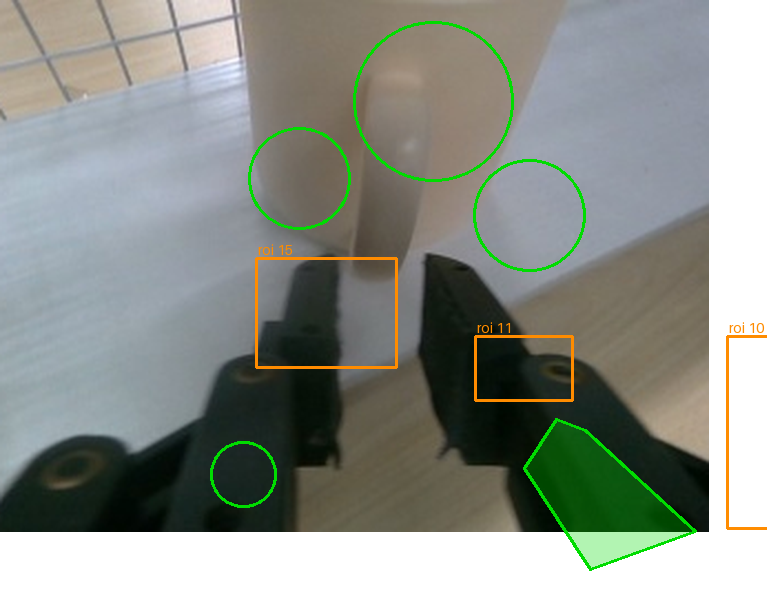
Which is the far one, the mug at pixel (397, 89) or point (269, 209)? point (269, 209)
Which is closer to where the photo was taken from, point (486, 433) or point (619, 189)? point (486, 433)
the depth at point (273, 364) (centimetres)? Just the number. 7.3
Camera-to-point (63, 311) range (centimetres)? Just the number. 14.7
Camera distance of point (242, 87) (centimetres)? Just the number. 20.5
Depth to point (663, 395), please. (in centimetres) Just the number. 16.7
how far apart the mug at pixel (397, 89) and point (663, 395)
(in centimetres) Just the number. 14.8
